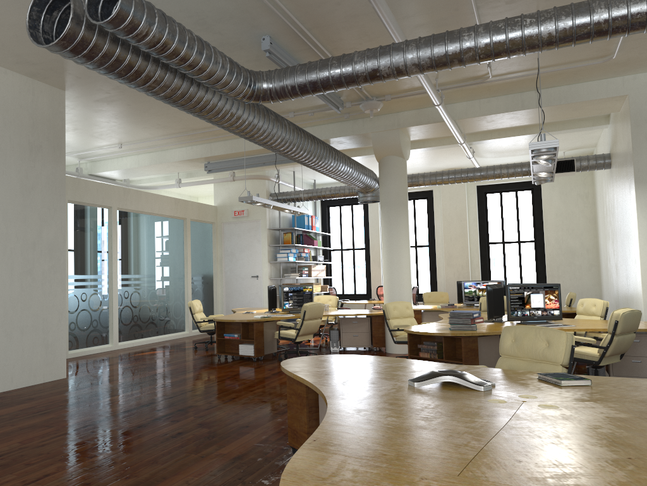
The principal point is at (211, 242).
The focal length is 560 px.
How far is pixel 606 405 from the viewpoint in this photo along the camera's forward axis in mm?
2994

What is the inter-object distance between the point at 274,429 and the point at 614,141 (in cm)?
921

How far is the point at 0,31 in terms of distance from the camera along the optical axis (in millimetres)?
6661

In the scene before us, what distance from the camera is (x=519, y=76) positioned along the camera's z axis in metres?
8.43

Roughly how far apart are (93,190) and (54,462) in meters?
7.61

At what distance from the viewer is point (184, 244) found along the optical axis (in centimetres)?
1447

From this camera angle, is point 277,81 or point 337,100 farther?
point 337,100

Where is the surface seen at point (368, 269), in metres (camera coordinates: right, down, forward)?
(4.91, 0.84, 17.52)

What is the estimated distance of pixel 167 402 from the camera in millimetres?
6690

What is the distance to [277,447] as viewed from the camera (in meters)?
4.81

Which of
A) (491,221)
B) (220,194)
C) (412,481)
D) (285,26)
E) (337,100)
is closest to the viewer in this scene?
(412,481)

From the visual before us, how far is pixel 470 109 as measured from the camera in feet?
31.8

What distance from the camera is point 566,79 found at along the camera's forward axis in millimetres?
8716

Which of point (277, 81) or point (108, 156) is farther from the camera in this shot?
point (108, 156)

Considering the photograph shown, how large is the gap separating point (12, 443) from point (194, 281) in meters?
9.87

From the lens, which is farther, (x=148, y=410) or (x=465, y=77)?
(x=465, y=77)

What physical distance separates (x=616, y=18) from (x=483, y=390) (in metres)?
3.31

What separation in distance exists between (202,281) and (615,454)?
13.1 m

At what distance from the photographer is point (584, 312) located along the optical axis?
908 centimetres

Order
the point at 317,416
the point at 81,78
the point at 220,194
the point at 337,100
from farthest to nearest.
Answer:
the point at 220,194
the point at 337,100
the point at 81,78
the point at 317,416

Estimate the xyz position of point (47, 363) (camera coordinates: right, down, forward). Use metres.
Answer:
(-2.41, 1.76, 8.21)

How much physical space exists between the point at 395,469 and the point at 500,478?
35 cm

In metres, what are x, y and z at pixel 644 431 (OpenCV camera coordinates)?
(1.93, 0.84, 2.50)
